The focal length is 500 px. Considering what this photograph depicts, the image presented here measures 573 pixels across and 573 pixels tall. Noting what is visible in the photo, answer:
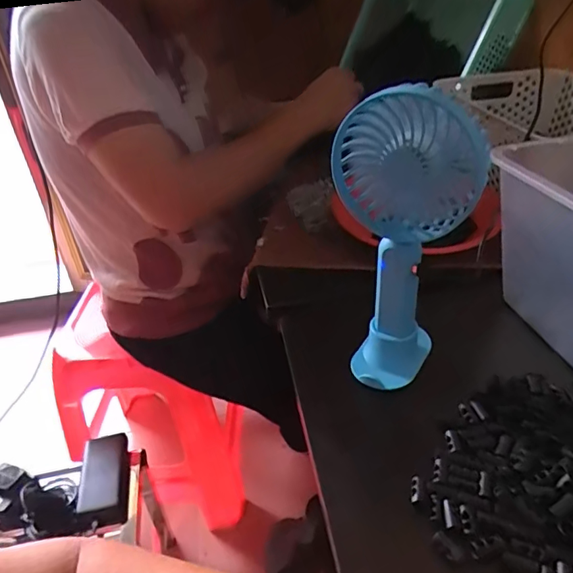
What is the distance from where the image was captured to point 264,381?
0.87 meters

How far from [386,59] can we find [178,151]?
0.62 meters

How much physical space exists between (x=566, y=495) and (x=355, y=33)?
42.96 inches

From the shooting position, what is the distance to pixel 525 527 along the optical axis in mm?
293

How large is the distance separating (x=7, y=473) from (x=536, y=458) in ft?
2.59

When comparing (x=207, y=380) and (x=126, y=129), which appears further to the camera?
(x=207, y=380)

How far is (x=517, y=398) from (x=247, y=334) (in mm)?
498

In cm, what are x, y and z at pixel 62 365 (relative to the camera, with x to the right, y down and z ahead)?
(-41.0, 14.5, 91.1)

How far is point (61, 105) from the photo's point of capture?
0.48 meters

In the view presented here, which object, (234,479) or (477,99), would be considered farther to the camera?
(234,479)

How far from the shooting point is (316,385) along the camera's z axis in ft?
2.24

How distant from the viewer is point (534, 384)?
0.39 m

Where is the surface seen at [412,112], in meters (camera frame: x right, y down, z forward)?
(0.079, -0.109, 0.313)

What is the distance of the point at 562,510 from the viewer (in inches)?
11.61

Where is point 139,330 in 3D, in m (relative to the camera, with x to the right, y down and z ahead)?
(-0.242, 0.073, 0.819)

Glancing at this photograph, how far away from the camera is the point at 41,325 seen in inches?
66.82

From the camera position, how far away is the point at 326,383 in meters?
0.68

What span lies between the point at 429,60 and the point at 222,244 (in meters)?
0.65

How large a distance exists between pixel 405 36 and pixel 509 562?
3.500ft

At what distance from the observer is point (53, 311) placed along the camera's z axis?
171.2cm

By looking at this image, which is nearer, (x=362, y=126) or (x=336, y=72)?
(x=362, y=126)

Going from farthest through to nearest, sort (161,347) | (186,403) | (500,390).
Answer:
1. (186,403)
2. (161,347)
3. (500,390)

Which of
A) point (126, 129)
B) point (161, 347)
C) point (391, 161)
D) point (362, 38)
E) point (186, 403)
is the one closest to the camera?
point (391, 161)
